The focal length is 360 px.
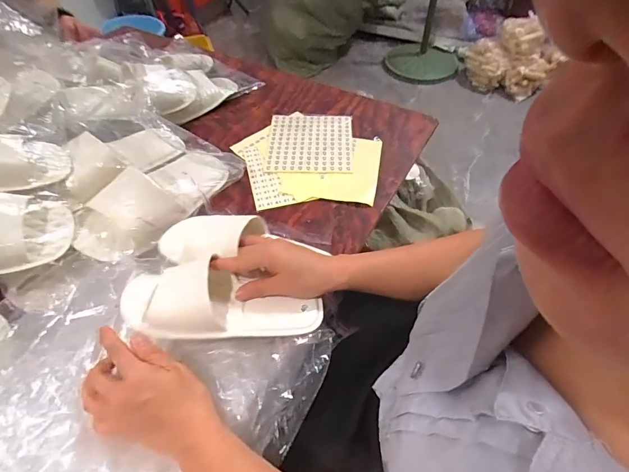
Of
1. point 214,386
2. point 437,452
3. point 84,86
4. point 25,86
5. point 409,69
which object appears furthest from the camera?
point 409,69

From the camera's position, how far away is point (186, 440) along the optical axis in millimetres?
340

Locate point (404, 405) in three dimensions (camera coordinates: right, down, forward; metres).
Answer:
(0.074, 0.140, 0.299)

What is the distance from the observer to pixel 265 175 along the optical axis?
24.85 inches

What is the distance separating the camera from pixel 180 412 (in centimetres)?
34.8

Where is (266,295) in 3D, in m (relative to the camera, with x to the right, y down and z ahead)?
(-0.058, 0.072, 0.435)

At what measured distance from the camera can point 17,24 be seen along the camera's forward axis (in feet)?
1.78

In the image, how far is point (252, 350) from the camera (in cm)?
42.9

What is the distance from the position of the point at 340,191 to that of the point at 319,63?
173.4 centimetres

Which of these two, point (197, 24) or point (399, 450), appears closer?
point (399, 450)

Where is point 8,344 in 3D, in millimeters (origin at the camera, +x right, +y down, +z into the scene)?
(-336, 119, 397)

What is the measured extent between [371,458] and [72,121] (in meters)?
0.63

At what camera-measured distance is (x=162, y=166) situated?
59.2 cm

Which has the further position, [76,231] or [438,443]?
[76,231]

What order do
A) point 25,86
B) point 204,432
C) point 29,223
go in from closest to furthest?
point 204,432 < point 29,223 < point 25,86

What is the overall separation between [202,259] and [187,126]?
395mm

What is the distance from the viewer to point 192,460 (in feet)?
1.10

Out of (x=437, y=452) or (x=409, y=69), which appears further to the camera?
(x=409, y=69)

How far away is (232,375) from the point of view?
0.42 metres

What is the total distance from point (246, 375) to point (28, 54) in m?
0.82

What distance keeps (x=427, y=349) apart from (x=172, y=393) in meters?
0.25

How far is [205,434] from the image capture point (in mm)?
346

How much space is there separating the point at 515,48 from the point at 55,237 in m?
2.20
